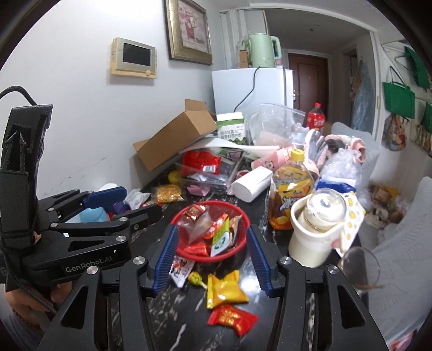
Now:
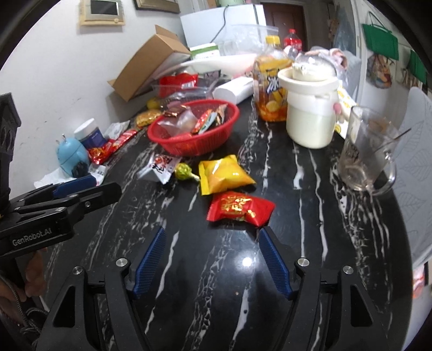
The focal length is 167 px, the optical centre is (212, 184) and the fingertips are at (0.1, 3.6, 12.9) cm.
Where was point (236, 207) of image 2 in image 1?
[229, 321]
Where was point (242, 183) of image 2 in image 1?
[238, 301]
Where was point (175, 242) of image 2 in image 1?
[182, 330]
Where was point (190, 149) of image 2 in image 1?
[202, 260]
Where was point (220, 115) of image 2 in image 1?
[233, 230]
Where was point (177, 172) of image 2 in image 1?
[190, 279]
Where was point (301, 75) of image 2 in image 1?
[310, 218]
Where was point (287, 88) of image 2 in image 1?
[294, 229]
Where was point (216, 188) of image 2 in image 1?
[218, 304]
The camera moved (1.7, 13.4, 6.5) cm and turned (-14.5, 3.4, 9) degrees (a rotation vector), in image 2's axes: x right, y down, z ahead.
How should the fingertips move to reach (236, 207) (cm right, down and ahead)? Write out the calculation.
In image 1: (229, 321)
Lens distortion: too large to triangulate
Depth by eye ≈ 19.1 cm
Right of the camera = (x − centre x) × depth / focal length = (236 − 212) × 19.1 / 167 = 2.7 cm
Down from the camera = (y − centre y) × depth / focal length = (207 − 184) × 19.1 / 167 = 2.6 cm
Offset = (right, down, depth) − fingertips = (2.7, 2.6, 19.1) − (0.1, 3.6, 12.9) = (2.6, -1.0, 6.2) cm
Between the fingers? no
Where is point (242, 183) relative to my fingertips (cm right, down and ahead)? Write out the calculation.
In image 1: (238, 301)
Lens distortion: too large to triangulate
Depth by eye ≈ 22.2 cm
Right of the camera = (x − centre x) × depth / focal length = (242 − 212) × 22.2 / 167 = 4.0 cm
Down from the camera = (y − centre y) × depth / focal length = (183 − 184) × 22.2 / 167 = -0.1 cm
Offset = (right, down, depth) − fingertips = (4.0, -0.1, 22.2) − (0.1, 3.6, 12.9) = (3.9, -3.7, 9.3) cm
Between the fingers? no
